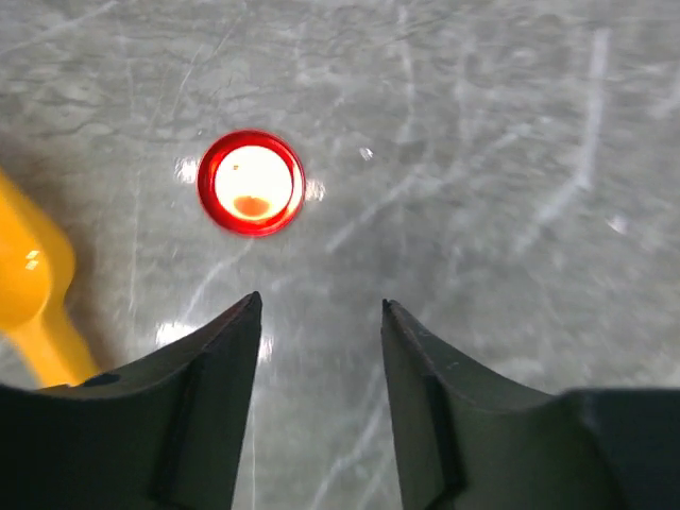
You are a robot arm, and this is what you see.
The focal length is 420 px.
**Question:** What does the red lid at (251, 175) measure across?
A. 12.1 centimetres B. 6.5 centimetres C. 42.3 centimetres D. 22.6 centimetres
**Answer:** B

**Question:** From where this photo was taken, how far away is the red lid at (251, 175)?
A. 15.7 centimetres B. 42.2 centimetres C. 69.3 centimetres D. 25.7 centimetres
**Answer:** D

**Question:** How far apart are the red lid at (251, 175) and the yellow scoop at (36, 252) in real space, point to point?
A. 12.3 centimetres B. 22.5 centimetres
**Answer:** A

